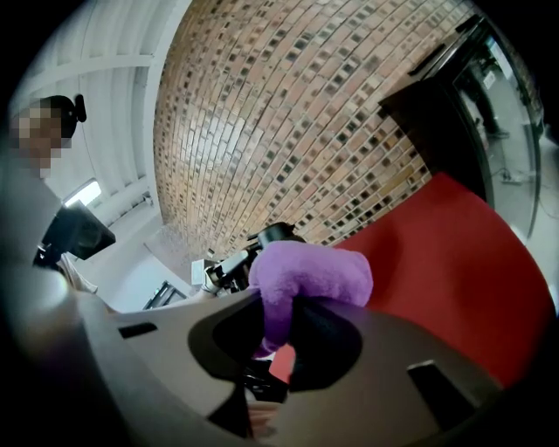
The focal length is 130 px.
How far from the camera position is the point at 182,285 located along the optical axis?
4205 millimetres

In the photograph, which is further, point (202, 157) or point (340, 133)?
point (202, 157)

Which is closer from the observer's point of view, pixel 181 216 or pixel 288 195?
pixel 288 195

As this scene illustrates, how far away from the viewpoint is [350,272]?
0.297 ft

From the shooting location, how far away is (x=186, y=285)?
13.916ft

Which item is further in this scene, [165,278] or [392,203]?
[165,278]

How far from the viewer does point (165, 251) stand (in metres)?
3.252

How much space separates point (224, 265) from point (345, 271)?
287mm

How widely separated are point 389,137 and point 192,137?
122.0cm

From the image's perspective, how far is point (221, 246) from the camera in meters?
1.549

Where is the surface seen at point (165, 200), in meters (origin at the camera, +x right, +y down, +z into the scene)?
(-1.505, -0.275, 1.427)

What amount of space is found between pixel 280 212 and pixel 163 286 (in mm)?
6419

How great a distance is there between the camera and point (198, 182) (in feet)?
3.367

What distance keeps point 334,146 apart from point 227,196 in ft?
2.732

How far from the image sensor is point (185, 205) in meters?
1.308

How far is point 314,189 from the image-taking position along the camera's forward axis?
2.435 ft

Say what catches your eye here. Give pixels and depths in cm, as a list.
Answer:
- fluffy wad [310, 273]: 8.8 cm

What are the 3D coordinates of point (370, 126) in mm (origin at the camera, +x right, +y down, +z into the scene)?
(425, -436, 450)
